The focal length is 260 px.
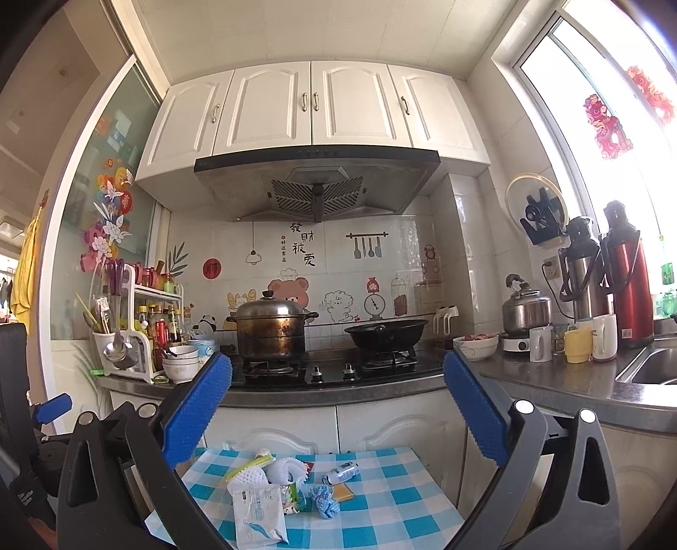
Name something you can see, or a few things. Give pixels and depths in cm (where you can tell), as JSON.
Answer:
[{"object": "red thermos", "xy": [628, 275]}, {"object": "small can", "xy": [342, 472], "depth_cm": 47.7}]

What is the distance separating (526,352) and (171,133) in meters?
1.73

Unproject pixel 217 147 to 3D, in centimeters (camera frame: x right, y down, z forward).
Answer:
(-51.1, -55.2, 89.5)

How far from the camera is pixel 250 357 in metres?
0.83

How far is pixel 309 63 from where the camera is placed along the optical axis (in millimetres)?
1017

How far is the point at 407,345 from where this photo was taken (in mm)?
893

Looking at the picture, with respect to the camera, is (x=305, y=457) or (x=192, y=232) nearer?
(x=305, y=457)

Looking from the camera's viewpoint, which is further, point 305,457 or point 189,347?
point 189,347

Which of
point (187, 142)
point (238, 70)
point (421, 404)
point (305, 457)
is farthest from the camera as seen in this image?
point (238, 70)

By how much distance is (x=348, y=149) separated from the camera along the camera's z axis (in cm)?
81.4

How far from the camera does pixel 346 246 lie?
129.0cm

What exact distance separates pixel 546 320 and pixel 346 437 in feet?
2.45

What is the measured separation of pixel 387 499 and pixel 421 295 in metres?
1.01

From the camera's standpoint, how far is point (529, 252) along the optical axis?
3.104 feet

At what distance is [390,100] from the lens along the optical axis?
3.290 ft

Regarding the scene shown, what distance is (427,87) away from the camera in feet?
3.43

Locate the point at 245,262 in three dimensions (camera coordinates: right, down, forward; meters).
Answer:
(-0.472, -0.086, 1.234)

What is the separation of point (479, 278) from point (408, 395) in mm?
646
